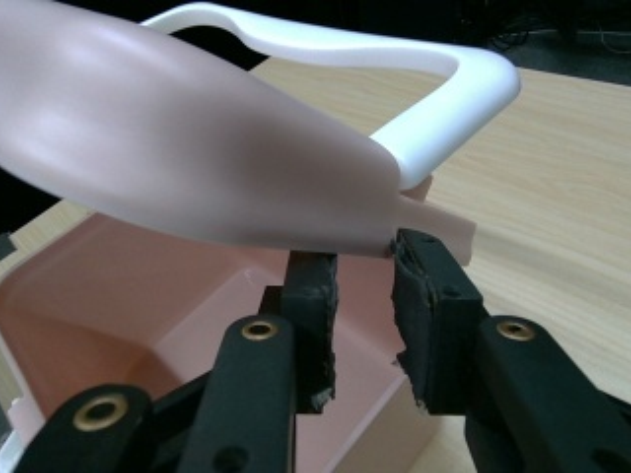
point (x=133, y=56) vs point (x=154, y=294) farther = Point (x=154, y=294)
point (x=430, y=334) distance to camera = 0.07 meters
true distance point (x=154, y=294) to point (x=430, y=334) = 0.28 meters
